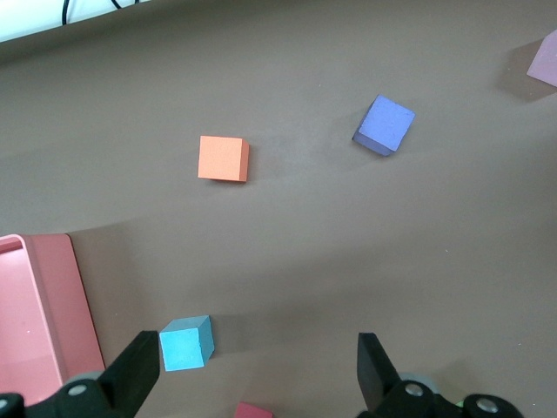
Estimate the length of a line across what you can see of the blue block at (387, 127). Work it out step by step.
True size ≈ 5.9 cm
Edges: (365, 116), (402, 136)
Size in pixels = sqrt((402 - 365)^2 + (136 - 116)^2) = 42 px
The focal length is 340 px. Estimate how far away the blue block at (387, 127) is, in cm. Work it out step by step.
Distance from the camera = focal length * true size / size in pixels = 340 * 5.9 / 42 = 47.8 cm
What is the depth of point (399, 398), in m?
0.100
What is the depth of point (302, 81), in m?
0.527
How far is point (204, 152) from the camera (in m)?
0.479
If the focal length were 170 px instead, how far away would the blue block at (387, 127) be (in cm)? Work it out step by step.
Distance from the camera = focal length * true size / size in pixels = 170 * 5.9 / 42 = 23.9 cm
